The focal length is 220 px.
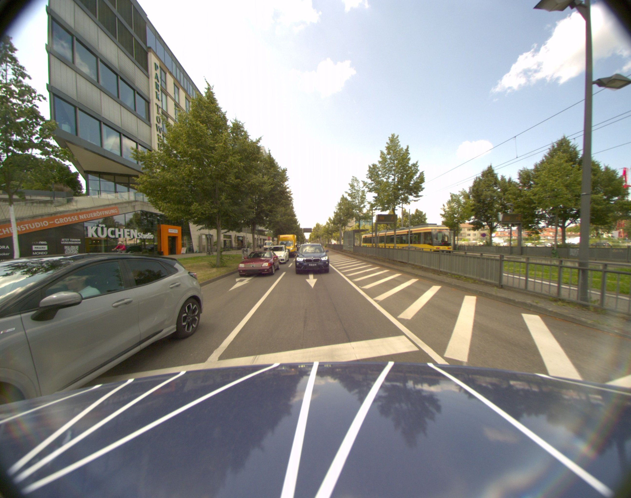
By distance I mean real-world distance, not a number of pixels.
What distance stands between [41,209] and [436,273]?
95.5ft

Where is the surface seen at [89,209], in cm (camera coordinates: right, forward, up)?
(-2002, 1953, 366)

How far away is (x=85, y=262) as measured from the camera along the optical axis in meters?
18.3

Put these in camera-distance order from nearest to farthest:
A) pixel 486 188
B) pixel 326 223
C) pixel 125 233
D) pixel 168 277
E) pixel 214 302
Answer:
pixel 168 277 < pixel 214 302 < pixel 125 233 < pixel 486 188 < pixel 326 223

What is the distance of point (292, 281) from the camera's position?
1027 centimetres

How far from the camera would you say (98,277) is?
2588 mm

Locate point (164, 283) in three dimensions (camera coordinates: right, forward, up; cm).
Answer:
(-248, 362, -53)

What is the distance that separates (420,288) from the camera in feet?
26.0

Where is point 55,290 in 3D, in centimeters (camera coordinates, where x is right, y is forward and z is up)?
(-260, 220, -39)

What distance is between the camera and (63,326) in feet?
6.30

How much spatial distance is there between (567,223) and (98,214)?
48.6 meters

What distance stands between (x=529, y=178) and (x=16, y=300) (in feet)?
125

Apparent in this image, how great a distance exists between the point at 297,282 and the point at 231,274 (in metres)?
4.80

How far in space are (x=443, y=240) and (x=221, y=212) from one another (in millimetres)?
20817

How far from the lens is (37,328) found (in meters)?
1.85

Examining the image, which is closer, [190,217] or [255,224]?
[190,217]

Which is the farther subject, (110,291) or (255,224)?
(255,224)

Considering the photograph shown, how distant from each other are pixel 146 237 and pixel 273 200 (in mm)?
16033

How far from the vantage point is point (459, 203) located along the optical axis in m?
24.8

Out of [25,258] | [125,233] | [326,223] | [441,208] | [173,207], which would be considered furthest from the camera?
[326,223]

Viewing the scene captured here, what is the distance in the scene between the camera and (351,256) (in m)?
24.0

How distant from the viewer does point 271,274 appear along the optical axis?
11493 millimetres

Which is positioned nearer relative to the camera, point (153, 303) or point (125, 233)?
point (153, 303)
